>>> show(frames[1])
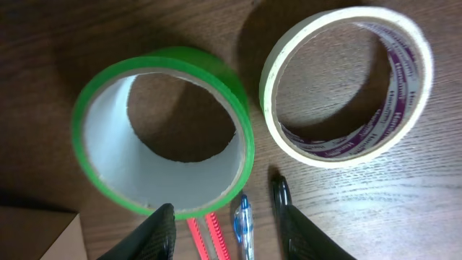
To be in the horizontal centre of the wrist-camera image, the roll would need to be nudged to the left.
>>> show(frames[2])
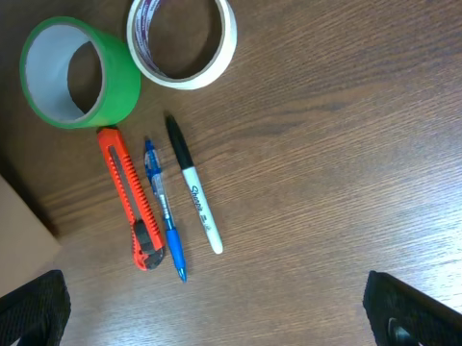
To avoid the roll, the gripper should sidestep right.
